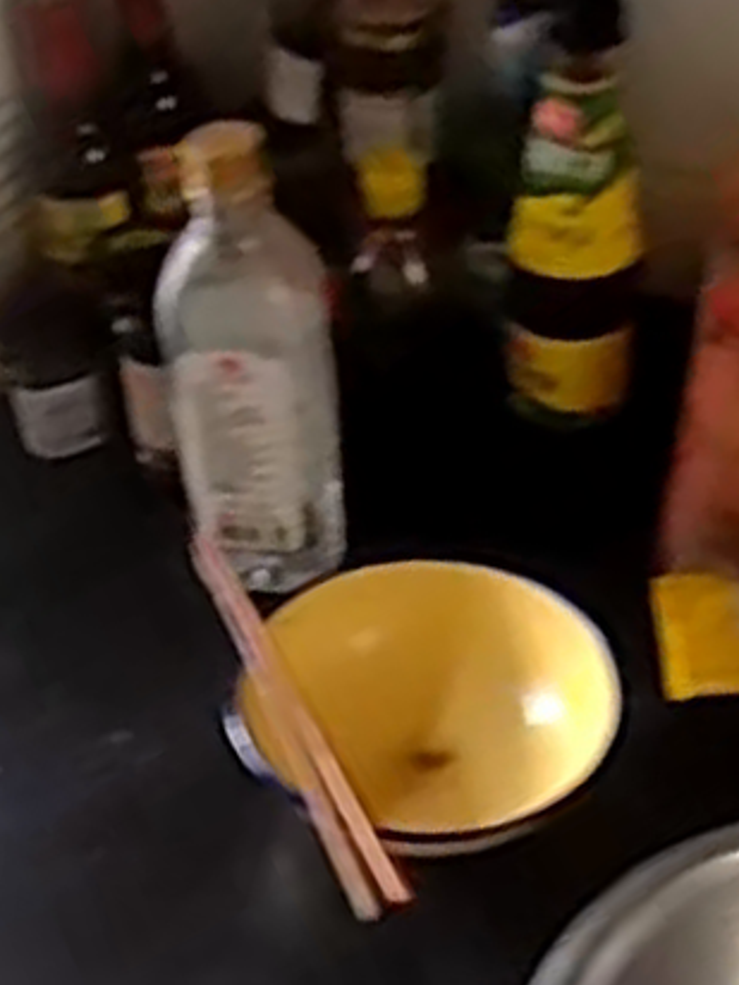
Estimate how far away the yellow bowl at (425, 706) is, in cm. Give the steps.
Endpoints: (356, 568), (507, 839)
Actual size ≈ 14.7 cm
Size in the image = √((507 - 356)² + (839 - 568)²) = 310 px
Focal length ≈ 1690 px
Distance from the camera = focal length × actual size / size in the image = 1690 × 14.7 / 310 = 80.1 cm
